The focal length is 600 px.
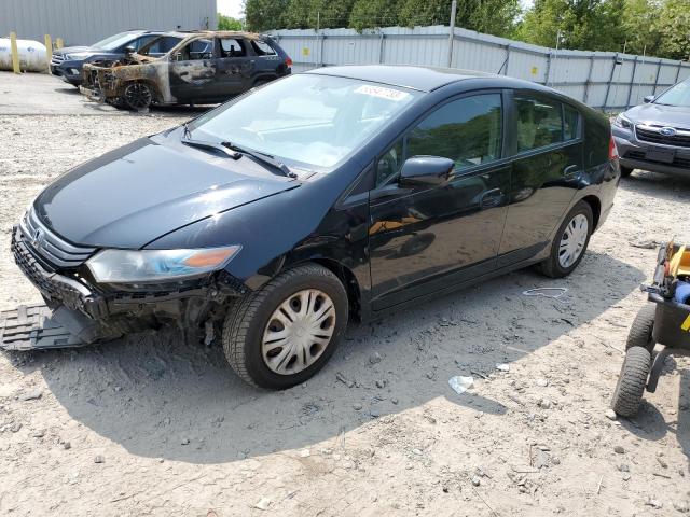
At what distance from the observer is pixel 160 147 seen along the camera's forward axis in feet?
12.5

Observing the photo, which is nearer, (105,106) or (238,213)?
(238,213)

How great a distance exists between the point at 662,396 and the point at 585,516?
1.28 m

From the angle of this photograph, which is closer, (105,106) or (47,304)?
(47,304)

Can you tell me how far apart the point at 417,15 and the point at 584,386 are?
1893cm

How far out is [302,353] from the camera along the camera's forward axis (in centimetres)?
325

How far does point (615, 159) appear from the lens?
17.5 feet

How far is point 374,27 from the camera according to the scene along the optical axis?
20.2 m

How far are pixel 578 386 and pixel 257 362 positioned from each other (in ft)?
6.40

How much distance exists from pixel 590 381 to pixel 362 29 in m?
18.4

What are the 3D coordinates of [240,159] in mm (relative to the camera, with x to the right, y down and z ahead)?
(-610, -578, 3496)

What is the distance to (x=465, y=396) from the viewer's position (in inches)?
133

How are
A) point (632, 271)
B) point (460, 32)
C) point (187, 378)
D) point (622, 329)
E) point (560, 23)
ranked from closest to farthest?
point (187, 378) < point (622, 329) < point (632, 271) < point (460, 32) < point (560, 23)

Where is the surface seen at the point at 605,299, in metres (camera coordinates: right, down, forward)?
(2.12, 0.34, 4.86)

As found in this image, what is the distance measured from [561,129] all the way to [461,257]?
1.58 meters

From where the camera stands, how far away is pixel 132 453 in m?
2.75

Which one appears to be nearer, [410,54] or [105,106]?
[105,106]

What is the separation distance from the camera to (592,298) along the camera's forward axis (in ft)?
15.9

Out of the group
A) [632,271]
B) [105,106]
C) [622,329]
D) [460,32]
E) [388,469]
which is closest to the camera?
[388,469]

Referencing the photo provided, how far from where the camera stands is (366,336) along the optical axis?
12.9ft

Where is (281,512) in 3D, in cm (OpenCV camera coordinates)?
(-26, 106, 249)

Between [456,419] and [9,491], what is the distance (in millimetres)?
2112

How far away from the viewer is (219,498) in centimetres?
253
